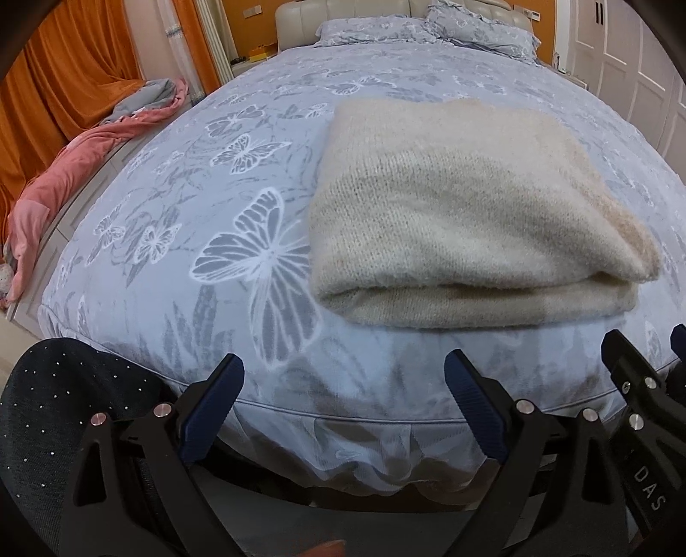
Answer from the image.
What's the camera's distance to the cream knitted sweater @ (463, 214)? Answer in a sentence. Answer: Measured from the camera, the cream knitted sweater @ (463, 214) is 11.4 cm away.
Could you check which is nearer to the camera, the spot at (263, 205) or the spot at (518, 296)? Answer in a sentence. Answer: Of the spot at (518, 296) and the spot at (263, 205), the one nearer the lens is the spot at (518, 296).
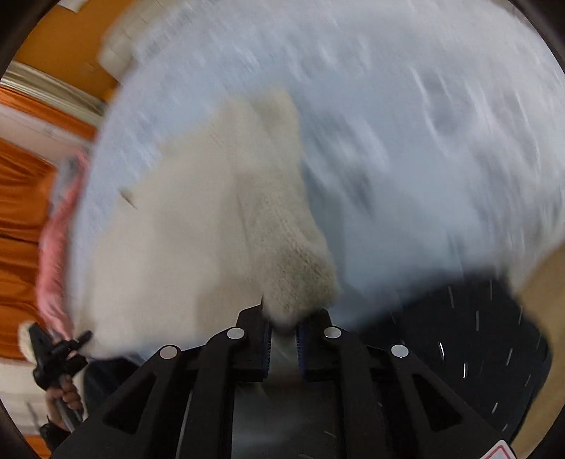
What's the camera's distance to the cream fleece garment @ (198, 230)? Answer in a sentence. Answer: Measured from the camera, the cream fleece garment @ (198, 230) is 20.4 cm away.
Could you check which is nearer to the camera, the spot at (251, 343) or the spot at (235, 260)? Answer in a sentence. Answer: Of the spot at (235, 260) and the spot at (251, 343), the one nearer the lens is the spot at (251, 343).
